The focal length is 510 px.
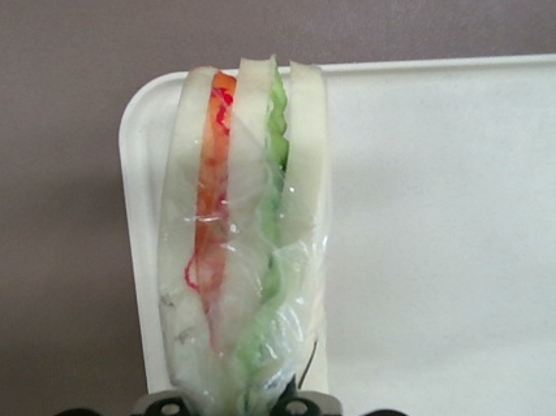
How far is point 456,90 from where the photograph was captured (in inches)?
9.47

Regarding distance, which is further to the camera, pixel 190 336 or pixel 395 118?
pixel 395 118

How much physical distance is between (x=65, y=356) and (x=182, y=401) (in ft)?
0.663

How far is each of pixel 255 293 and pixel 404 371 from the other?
0.166 metres

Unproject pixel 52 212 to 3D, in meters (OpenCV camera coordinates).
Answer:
(-0.121, 0.003, 0.273)

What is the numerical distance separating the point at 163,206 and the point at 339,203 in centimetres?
12.4

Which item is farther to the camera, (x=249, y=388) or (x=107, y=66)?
(x=107, y=66)

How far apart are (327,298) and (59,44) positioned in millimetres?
188

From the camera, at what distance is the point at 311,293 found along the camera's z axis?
14.3 centimetres

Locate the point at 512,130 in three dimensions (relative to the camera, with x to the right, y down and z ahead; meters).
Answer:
(0.114, -0.038, 0.242)

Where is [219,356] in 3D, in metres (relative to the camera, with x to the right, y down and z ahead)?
(-0.015, 0.039, 0.132)

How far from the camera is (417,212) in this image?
0.253 meters

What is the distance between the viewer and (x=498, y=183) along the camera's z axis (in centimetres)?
24.8

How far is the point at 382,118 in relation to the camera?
24.5cm

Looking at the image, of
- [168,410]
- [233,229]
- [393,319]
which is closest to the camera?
[168,410]

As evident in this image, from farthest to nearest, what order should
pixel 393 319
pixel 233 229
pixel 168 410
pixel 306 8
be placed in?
1. pixel 393 319
2. pixel 306 8
3. pixel 233 229
4. pixel 168 410

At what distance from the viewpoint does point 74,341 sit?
0.946ft

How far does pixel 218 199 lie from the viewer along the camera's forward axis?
14.6 cm

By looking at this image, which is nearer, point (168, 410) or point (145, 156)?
point (168, 410)

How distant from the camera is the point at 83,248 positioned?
276 millimetres

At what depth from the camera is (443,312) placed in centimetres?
26.3

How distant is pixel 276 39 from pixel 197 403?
180 millimetres

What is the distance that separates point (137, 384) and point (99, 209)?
0.339 feet
